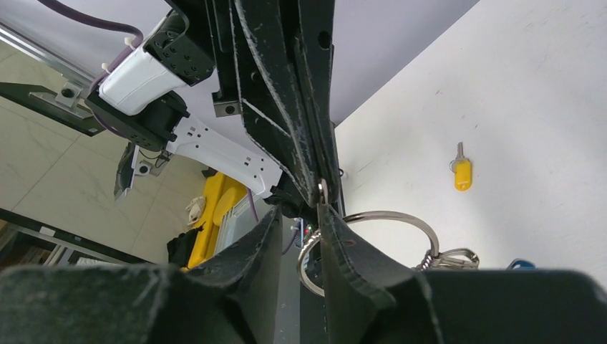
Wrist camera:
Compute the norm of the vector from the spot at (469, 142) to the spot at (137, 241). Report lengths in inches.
105
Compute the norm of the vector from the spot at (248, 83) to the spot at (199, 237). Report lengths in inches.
102
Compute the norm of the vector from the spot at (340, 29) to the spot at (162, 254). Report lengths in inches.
98
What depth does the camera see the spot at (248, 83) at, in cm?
18
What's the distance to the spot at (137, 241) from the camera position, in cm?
251
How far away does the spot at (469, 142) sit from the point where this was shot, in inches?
18
